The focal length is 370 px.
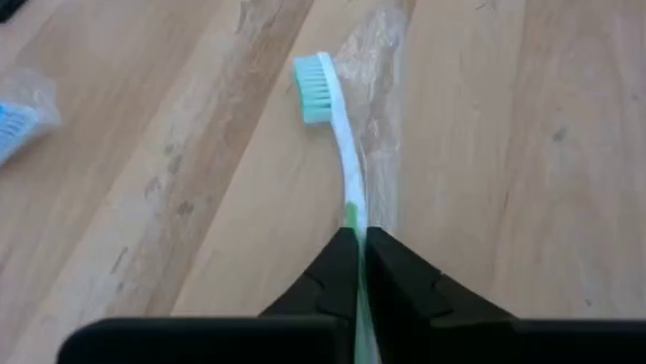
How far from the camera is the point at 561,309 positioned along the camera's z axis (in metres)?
0.10

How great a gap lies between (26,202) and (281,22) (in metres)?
0.12

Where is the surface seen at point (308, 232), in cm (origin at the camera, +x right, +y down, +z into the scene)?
(-0.5, 1.6, 11.9)

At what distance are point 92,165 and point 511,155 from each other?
152mm

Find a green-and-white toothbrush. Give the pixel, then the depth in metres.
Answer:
(340,144), 0.130 metres

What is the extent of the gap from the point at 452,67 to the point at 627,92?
60 mm

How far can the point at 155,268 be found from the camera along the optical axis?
11.9 centimetres

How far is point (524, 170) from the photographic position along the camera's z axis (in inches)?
4.69

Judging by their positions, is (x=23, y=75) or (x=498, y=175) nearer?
(x=498, y=175)

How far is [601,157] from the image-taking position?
118mm

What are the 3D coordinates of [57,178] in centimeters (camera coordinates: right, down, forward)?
(-10.1, -0.2, 13.7)

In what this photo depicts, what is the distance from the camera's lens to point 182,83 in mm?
149

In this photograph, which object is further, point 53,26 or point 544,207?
point 53,26

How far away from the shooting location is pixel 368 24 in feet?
0.49

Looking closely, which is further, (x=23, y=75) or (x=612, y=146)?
(x=23, y=75)

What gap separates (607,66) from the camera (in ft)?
0.43

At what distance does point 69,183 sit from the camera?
136 millimetres

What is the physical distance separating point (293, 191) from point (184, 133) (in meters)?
0.05
